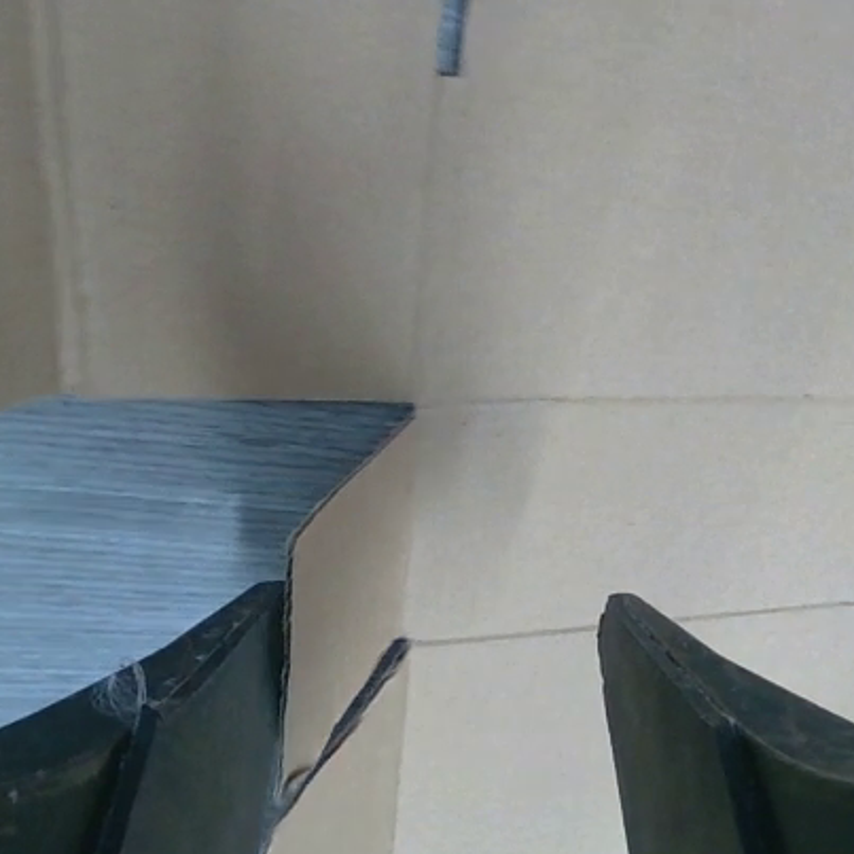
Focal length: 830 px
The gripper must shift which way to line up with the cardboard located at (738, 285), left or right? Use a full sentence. To center on the cardboard located at (738, 285), the arm must translate right.
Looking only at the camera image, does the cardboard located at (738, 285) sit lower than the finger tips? No.
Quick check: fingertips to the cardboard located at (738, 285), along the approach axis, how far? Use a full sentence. The remaining forward travel before the fingers are even with the cardboard located at (738, 285) is 67 millimeters.
